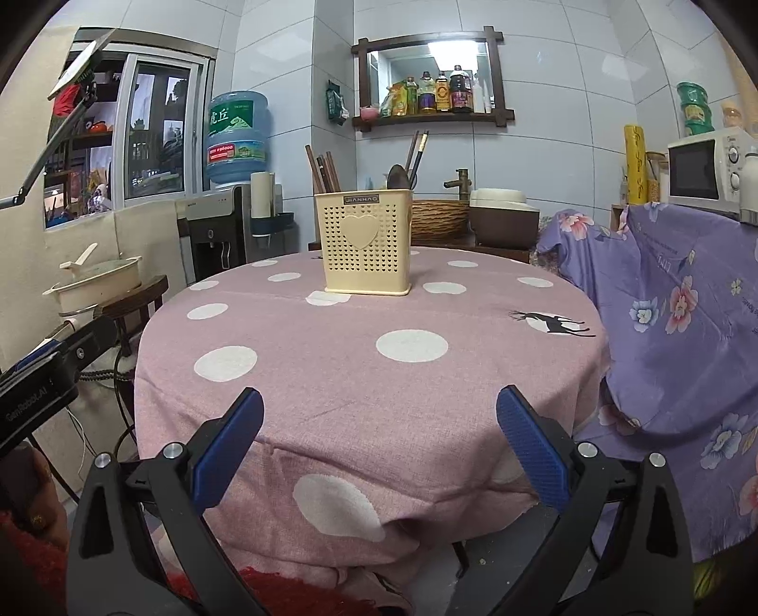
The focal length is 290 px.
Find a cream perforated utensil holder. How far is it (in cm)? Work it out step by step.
Location: (364, 227)
Edges: (321, 242), (409, 242)
Apparent size = 409 - 321 = 88 px
Actual size ≈ 13.4 cm
Distance = focal length * actual size / apparent size = 290 * 13.4 / 88 = 44.2 cm
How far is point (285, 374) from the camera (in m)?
0.241
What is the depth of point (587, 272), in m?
0.698
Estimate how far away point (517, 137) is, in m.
1.062
